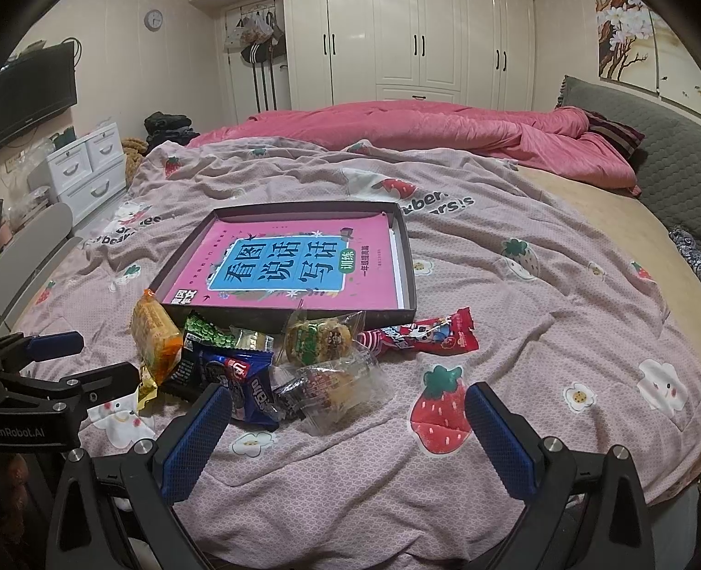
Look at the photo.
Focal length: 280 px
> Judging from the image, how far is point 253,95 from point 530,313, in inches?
around 139.5 inches
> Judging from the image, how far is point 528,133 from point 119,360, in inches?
around 48.8 inches
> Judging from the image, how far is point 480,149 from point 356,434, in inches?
around 36.6 inches
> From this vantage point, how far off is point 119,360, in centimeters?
around 22.2 centimeters
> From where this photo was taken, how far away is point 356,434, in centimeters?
around 18.4 centimeters
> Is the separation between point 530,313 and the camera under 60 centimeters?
yes
